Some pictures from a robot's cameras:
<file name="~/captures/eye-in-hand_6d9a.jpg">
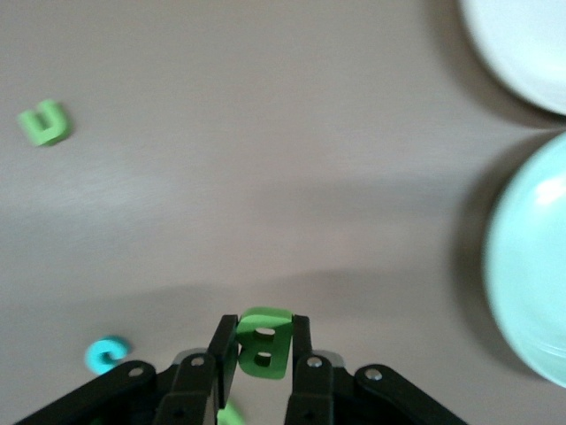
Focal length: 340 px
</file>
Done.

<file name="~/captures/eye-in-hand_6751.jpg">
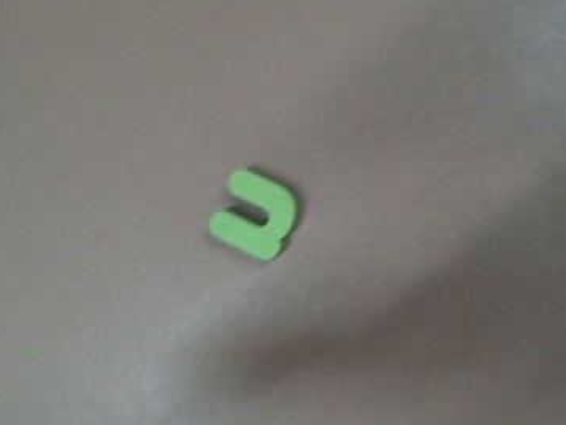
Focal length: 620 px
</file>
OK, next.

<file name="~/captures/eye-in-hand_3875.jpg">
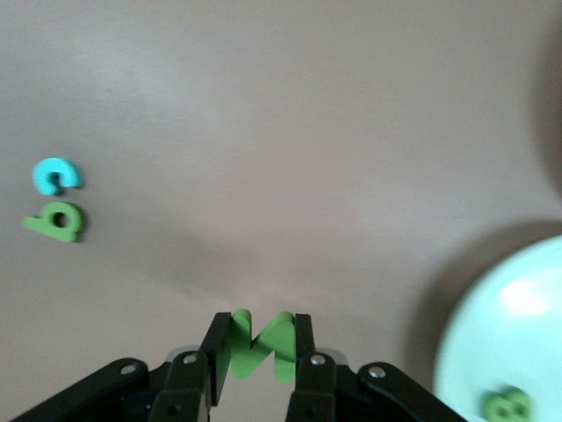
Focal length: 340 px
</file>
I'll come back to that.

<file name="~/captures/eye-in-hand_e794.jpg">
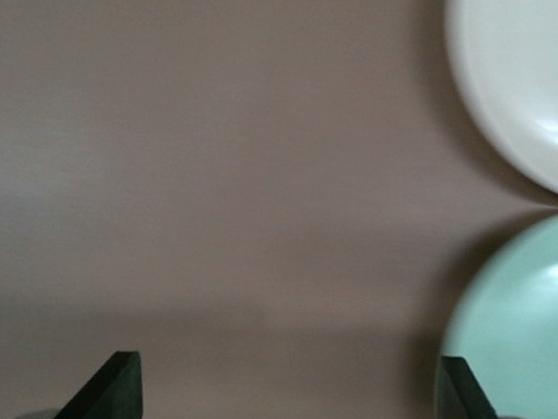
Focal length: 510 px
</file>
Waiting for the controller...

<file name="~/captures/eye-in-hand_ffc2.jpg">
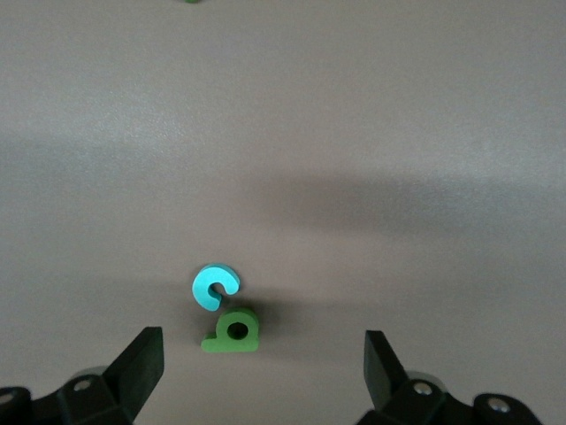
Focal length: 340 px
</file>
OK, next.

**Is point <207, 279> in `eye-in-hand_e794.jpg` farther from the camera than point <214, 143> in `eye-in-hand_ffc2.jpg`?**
Yes.

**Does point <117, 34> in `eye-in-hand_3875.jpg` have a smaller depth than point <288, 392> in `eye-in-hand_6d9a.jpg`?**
Yes.

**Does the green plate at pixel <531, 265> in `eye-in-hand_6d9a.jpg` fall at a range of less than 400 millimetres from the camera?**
Yes.

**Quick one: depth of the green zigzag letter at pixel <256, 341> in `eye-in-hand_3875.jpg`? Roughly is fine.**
159 millimetres.

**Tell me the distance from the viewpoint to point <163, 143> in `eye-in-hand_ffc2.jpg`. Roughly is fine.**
184 millimetres.

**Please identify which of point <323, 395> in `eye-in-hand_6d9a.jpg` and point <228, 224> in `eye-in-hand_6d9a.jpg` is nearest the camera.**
Point <323, 395> in `eye-in-hand_6d9a.jpg`.

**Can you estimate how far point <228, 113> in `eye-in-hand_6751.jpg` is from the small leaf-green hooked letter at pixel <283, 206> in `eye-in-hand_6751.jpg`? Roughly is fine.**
37 millimetres.

